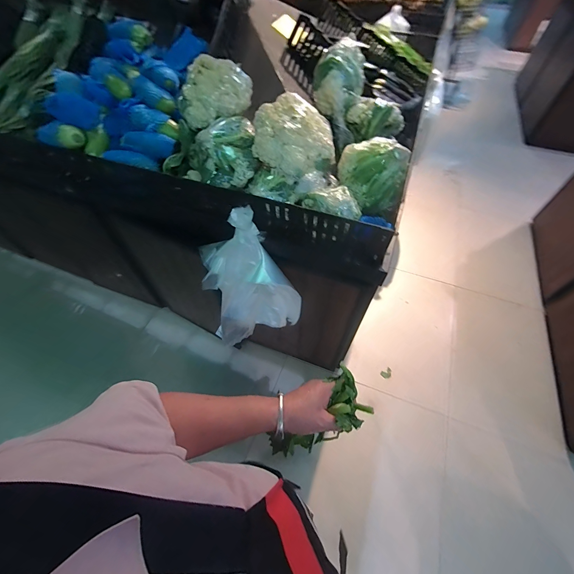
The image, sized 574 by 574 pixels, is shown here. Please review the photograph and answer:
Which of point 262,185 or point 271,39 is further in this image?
point 271,39

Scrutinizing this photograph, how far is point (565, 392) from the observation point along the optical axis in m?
1.391

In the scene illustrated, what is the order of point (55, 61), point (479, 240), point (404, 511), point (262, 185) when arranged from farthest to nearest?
point (479, 240)
point (404, 511)
point (55, 61)
point (262, 185)

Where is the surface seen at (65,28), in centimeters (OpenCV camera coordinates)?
(-81.9, -95.7, 102.0)

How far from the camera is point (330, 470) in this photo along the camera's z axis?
130.2cm

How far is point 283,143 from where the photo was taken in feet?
2.309

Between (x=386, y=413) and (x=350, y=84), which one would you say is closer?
(x=350, y=84)

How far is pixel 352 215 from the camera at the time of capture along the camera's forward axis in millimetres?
670

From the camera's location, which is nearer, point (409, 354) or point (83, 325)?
point (409, 354)

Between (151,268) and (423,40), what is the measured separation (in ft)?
6.769

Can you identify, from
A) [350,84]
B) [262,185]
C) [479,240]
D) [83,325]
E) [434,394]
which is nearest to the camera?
[262,185]

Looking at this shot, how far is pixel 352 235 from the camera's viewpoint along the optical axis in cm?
68.0

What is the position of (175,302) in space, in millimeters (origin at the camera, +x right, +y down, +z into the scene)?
(-595, 80, 1466)

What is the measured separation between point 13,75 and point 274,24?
0.965 meters

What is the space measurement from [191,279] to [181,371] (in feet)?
1.745

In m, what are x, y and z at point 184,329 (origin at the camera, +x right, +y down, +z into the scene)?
(-0.590, 0.245, 1.588)

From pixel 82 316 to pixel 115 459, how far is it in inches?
75.79

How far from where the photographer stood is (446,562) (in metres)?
1.354

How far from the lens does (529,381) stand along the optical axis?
145.9cm

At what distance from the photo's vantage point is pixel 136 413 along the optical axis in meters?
0.263

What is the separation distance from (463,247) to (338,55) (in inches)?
67.18

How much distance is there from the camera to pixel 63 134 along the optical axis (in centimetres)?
79.9

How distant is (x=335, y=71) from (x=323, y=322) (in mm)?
787
